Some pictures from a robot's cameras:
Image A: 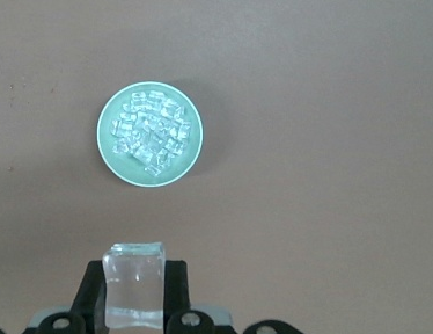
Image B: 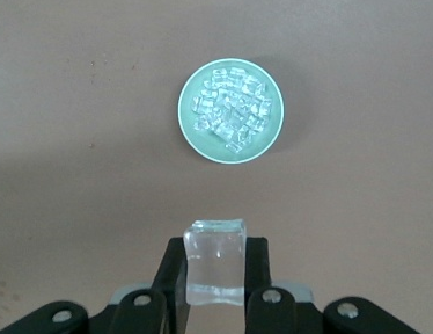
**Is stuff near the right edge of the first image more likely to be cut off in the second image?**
yes

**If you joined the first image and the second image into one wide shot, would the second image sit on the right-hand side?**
no

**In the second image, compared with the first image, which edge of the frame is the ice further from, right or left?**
left

